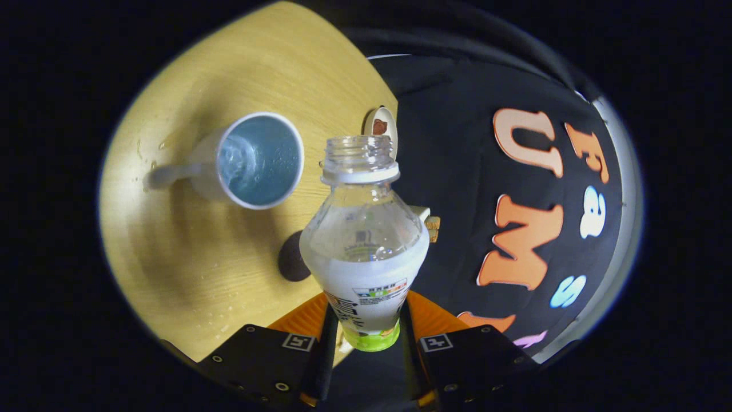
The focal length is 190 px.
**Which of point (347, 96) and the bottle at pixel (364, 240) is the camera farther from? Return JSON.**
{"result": "point (347, 96)"}

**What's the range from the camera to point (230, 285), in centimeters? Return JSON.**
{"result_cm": 18.3}

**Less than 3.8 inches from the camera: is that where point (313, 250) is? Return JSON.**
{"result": true}

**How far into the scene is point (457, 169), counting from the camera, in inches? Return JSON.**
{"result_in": 22.9}

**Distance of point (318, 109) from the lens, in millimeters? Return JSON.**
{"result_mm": 300}

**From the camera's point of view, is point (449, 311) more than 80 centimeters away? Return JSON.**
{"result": false}

